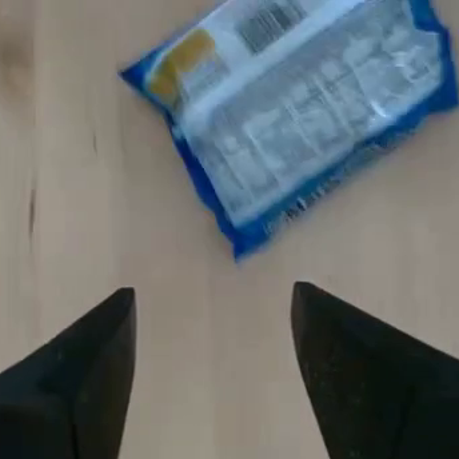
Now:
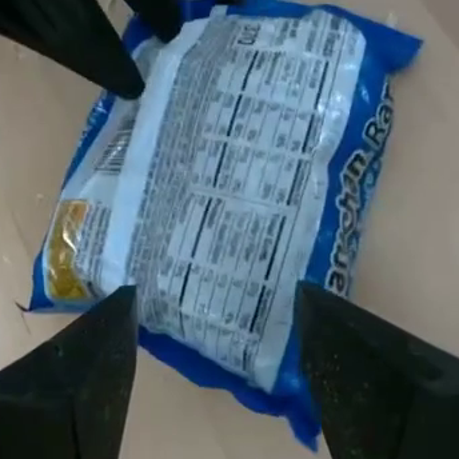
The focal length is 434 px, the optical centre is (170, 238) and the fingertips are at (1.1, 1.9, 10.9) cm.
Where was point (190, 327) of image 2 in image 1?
[221, 170]
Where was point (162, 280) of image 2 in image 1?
[228, 138]
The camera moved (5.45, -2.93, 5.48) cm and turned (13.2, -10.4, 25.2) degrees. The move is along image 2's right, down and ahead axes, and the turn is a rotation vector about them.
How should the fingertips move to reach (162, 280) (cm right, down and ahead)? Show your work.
Match in image 1: (228, 138)
Lens distortion: small
Without the rotation = (228, 138) rotated by (-13.2, 10.4, -25.2) degrees = (278, 203)
Disparity in x = 278 − 162 = 116 px
Pixels from centre = 278 − 170 = 108 px
Depth = (focal length × move right − pixels from centre × move ahead) / disparity = (434 × 5.45 − 108 × 5.48) / 116 = (2365.3 − 591.84) / 116 = 1773.46 / 116 = 15.3 cm
Right of the camera = (x − centre x) × depth / focal length = (162 − 170) × 15.3 / 434 = -0.3 cm
Down from the camera = (y − centre y) × depth / focal length = (280 − 238) × 15.3 / 434 = 1.5 cm
Offset = (right, down, depth) − fingertips = (-0.3, 1.5, 15.3) − (1.1, 1.9, 10.9) = (-1.4, -0.4, 4.4) cm
Would the fingertips close on that exact spot? no
